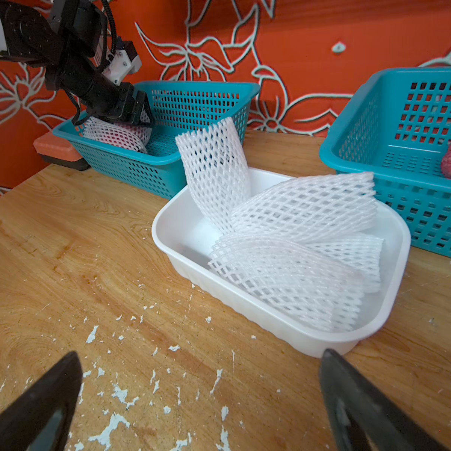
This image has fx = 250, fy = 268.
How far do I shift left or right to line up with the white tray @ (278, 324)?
2.5 in to the right
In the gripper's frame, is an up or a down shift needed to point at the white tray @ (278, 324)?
down
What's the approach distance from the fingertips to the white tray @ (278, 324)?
3.5 in
